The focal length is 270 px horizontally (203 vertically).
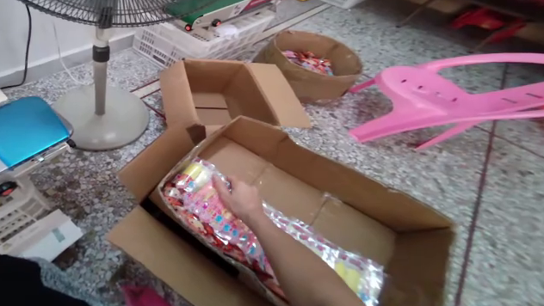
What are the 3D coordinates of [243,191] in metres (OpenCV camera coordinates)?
(-0.055, 0.096, 0.591)

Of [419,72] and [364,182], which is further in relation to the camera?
[419,72]

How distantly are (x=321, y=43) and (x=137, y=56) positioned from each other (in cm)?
90.3

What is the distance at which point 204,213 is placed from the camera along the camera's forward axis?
0.592 meters

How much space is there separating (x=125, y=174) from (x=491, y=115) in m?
1.420

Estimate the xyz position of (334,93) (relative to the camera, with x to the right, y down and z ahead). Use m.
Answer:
(0.265, -0.345, 1.372)

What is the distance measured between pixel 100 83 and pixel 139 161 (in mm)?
367

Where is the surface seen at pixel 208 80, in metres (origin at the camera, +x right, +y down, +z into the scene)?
(-0.214, -0.360, 1.046)

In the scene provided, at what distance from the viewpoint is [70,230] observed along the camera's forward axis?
0.651m

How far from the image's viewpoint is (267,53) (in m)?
1.237

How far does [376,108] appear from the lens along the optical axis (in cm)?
167.1

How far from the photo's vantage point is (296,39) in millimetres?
1346

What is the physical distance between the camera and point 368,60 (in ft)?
6.432

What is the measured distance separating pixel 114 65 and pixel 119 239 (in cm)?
99.2

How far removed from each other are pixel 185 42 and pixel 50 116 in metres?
0.765

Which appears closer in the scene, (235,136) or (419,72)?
(235,136)

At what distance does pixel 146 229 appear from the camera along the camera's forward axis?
1.836 feet

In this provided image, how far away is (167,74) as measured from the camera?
0.887m

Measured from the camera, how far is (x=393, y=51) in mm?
2179

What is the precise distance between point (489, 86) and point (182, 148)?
2353 millimetres
